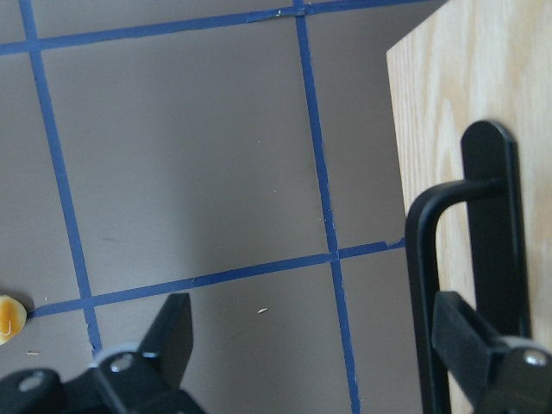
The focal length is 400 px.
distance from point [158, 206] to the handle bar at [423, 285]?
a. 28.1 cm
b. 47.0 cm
a.
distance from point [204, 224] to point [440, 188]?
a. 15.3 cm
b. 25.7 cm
b.
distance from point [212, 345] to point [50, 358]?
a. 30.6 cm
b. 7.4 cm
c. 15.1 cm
c.
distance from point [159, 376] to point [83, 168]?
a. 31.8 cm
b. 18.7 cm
a.
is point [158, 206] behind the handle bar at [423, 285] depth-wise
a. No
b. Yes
b.
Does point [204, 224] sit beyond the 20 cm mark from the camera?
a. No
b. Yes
b.
